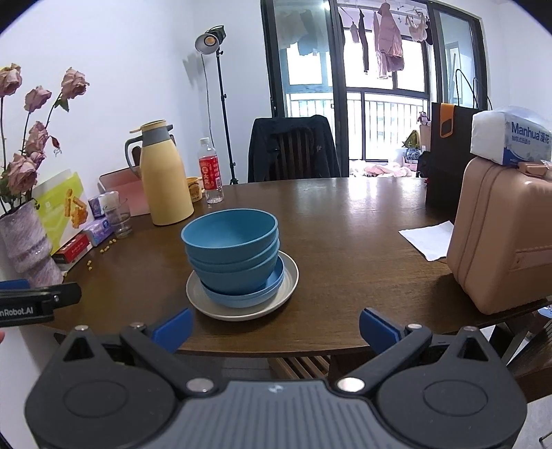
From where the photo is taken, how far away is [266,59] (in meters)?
1.759

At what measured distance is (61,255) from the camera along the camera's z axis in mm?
523

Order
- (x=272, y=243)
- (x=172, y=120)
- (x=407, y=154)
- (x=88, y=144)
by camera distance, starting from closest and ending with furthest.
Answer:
1. (x=272, y=243)
2. (x=88, y=144)
3. (x=172, y=120)
4. (x=407, y=154)

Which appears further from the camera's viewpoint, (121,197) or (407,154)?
(407,154)

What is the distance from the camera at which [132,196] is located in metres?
0.829

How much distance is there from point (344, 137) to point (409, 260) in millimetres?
2004

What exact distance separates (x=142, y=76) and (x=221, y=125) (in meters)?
0.964

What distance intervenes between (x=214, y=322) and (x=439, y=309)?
0.403 m

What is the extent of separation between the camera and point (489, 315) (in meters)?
0.334

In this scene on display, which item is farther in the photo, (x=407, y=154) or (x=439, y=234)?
(x=407, y=154)

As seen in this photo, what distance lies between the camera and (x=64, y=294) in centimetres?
18.9

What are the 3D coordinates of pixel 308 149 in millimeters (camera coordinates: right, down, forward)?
(184, -609, 1519)

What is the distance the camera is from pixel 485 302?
298 mm

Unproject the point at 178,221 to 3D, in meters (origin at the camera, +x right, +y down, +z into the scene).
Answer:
(-0.306, -0.079, 0.743)

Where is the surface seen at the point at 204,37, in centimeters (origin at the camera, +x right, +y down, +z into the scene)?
(-52.5, -148.8, 130.6)

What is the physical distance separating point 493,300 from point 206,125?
2.163 metres

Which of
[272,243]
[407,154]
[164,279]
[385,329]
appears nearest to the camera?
[385,329]

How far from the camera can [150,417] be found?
0.041 metres

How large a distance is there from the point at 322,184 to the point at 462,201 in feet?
2.072

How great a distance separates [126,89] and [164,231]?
2.682ft

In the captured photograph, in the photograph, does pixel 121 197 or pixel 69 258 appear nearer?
pixel 69 258

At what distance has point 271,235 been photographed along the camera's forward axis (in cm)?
36.0

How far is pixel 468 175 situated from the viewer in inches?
12.36
